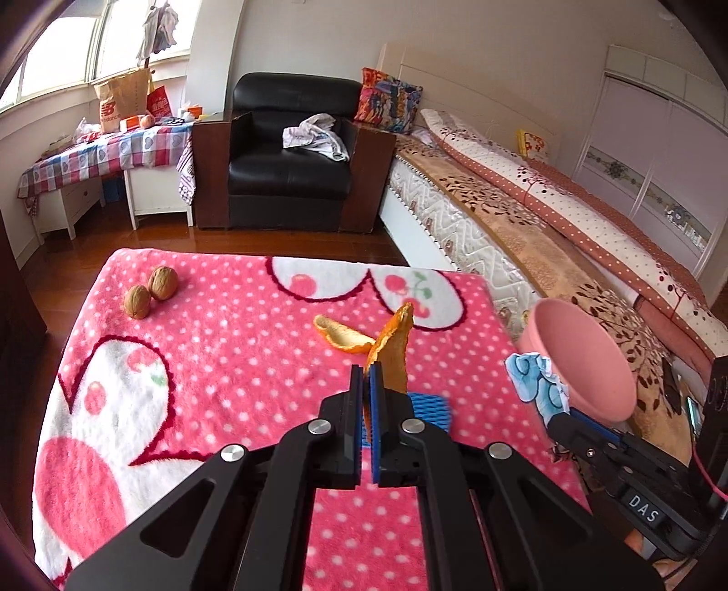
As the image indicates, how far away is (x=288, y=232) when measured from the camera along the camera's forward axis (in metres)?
1.316

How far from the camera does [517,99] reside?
154.7 cm

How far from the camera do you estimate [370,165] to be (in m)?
1.182

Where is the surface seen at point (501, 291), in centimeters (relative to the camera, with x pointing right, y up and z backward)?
(34.3, 2.0, -64.7)

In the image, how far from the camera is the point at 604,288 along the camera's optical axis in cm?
49.8

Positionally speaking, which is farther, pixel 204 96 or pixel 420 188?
pixel 204 96

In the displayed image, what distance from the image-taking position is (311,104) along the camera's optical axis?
1.306 meters

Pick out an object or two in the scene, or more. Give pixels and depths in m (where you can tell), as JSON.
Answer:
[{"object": "black armchair", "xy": [291, 155], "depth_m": 1.145}, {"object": "orange peel", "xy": [394, 350], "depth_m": 0.136}, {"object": "pink dotted blanket", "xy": [219, 364], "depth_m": 0.218}, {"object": "pink bin", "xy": [585, 359], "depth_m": 0.371}, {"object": "blue foam net", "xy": [430, 407]}, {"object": "bed", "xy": [543, 221], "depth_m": 0.746}]

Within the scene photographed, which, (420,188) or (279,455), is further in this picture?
(420,188)

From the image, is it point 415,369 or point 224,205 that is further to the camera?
point 224,205

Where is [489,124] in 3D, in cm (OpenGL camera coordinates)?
(94.1, 131.7, -165.5)

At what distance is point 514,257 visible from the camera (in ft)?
1.930

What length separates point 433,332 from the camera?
0.309 m

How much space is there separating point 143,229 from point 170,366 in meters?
1.450

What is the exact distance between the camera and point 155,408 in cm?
16.9

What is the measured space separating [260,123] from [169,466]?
162.8cm

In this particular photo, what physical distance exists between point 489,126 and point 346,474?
2.300 meters

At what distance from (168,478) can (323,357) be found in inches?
6.93
